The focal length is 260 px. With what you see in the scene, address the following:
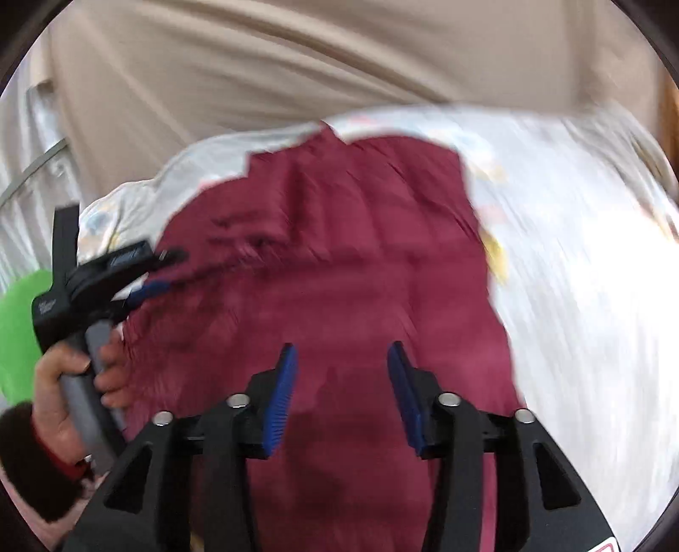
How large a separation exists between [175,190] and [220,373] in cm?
51.7

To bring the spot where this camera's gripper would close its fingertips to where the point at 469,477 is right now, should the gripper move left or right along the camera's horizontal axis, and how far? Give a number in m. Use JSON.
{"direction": "right", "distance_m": 0.029}

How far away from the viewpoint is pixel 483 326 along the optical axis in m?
0.197

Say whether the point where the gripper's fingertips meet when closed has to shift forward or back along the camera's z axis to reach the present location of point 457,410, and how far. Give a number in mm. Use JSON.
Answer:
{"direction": "back", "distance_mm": 62}

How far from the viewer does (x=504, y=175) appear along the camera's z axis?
0.302m

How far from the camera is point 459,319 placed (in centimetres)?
21.1

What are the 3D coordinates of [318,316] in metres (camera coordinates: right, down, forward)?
(-0.020, 0.029, 0.253)

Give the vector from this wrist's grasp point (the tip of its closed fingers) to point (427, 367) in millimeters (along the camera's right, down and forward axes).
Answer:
(68, 27, 62)

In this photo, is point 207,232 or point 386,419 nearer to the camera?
point 386,419

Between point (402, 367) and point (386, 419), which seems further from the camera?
point (386, 419)

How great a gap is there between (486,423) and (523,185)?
36.0 cm

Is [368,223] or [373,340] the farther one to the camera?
[368,223]

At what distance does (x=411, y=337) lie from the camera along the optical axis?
0.213m

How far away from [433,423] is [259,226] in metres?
0.361

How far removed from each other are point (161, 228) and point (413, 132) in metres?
0.567

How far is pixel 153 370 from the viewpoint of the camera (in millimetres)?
253

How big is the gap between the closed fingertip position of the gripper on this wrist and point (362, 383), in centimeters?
8.1

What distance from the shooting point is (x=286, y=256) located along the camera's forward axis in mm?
321

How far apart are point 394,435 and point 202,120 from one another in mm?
708

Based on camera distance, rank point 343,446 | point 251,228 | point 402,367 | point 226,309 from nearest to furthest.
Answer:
point 402,367 < point 343,446 < point 226,309 < point 251,228

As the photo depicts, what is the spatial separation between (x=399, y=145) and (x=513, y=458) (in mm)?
390

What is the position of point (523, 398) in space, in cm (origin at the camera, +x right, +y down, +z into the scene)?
(15.0, 9.2, 16.1)

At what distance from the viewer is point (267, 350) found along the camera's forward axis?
0.243 meters

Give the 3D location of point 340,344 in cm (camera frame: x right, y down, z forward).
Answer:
(0.1, 5.1, 22.6)

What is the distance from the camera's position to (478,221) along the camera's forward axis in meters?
0.273

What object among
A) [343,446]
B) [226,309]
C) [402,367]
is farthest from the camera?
[226,309]

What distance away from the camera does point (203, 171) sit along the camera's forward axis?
0.512 m
